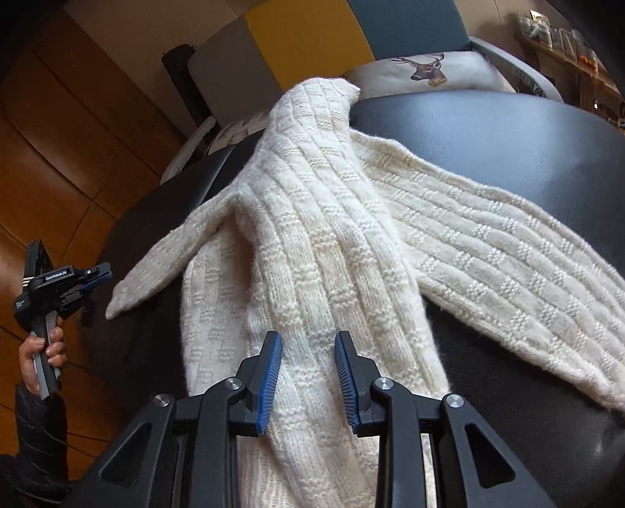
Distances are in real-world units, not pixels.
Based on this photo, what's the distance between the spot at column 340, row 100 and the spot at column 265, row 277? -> around 25.2 cm
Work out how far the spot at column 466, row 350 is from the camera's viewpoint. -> around 12.7 cm
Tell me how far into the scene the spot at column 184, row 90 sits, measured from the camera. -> around 84.9 cm
